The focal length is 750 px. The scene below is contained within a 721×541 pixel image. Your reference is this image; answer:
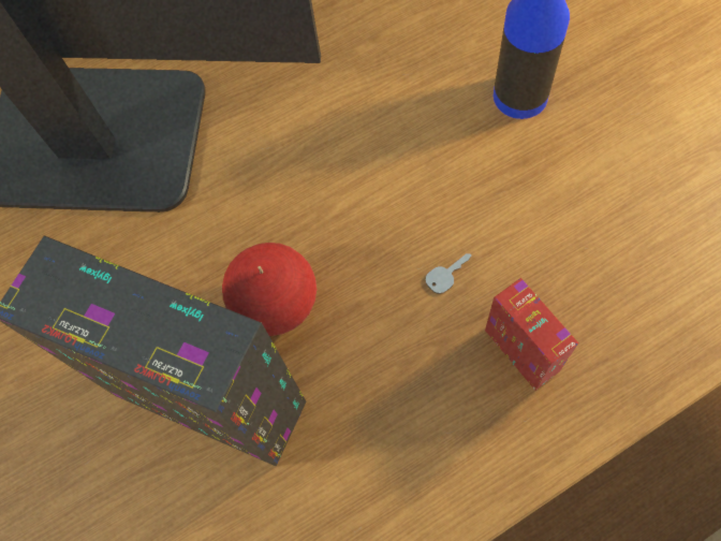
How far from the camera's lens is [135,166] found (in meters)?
0.769

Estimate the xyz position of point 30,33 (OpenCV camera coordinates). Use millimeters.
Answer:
(-266, -191, 615)

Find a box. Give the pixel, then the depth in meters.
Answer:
[157,347], 0.472 meters

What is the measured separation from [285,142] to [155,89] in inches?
6.11

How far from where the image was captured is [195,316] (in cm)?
47.8

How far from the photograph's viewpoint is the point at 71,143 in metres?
0.750

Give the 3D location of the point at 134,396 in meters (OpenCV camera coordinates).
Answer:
(-0.178, 0.100, 0.599)

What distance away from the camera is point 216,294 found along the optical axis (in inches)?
28.27

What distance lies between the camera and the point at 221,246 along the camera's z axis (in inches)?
29.06

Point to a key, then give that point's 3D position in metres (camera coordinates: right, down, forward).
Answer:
(444, 276), at (0.080, 0.006, 0.706)

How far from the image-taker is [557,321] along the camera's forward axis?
595mm

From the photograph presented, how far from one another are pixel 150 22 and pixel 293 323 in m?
0.276

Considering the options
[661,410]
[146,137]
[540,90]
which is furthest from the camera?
[146,137]

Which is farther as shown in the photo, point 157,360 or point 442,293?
point 442,293

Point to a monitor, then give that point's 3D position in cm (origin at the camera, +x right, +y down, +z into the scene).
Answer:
[128,100], at (-24.6, -18.0, 80.3)

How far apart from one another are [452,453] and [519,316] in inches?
5.47

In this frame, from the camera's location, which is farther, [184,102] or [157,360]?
[184,102]

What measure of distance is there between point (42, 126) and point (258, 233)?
22.7 cm

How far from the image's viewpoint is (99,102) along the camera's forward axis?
0.804 m

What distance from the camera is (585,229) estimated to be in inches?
28.32
